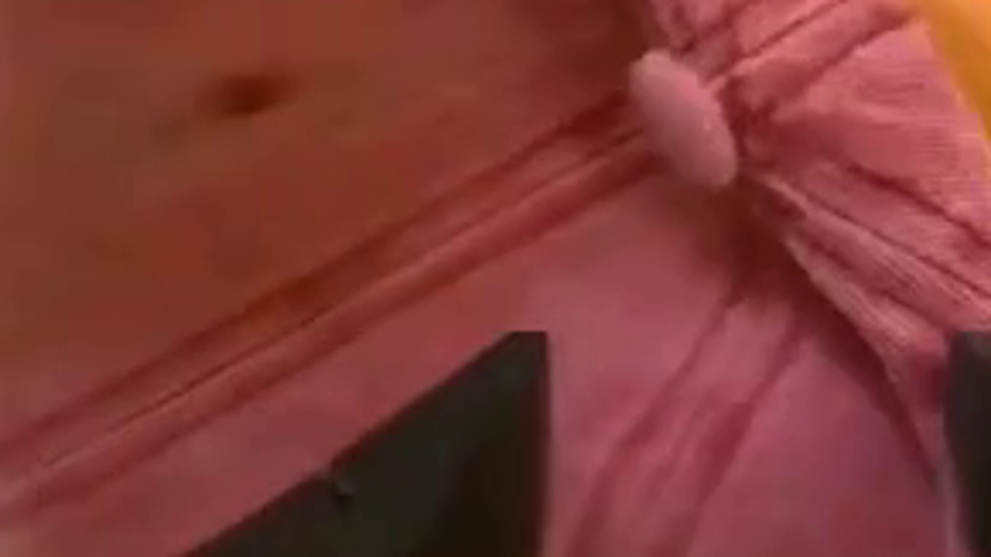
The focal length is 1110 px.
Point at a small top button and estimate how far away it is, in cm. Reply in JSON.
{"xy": [685, 111], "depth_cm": 13.5}
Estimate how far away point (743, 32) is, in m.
0.13
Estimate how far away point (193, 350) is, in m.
0.17
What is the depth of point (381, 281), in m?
0.17
